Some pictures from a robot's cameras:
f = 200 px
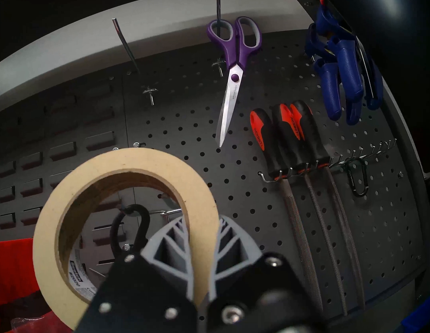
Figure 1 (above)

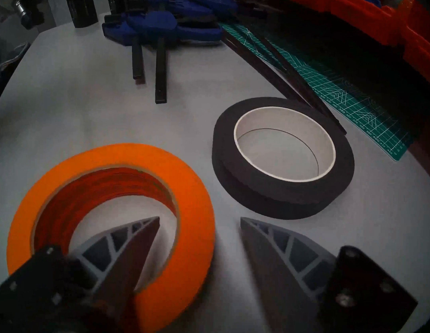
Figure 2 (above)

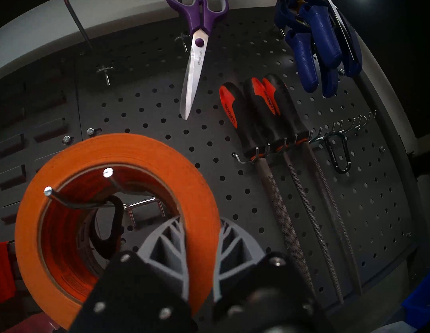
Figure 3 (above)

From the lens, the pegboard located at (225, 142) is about 26.0 centimeters away.
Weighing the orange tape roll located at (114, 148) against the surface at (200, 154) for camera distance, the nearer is the orange tape roll located at (114, 148).
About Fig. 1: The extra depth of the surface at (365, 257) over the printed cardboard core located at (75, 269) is 15.3 centimeters.
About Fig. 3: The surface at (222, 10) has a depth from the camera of 21.1 centimeters.
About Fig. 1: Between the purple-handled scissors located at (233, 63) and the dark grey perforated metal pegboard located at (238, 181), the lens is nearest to the purple-handled scissors.
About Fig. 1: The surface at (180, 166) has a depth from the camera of 12.3 centimeters.
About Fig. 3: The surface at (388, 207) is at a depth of 26.7 centimeters.
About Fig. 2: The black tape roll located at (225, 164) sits 13.3 centimeters from the camera.
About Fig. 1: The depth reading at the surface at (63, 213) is 10.4 centimeters.
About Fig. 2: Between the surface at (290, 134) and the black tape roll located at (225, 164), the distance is 9.2 centimeters.
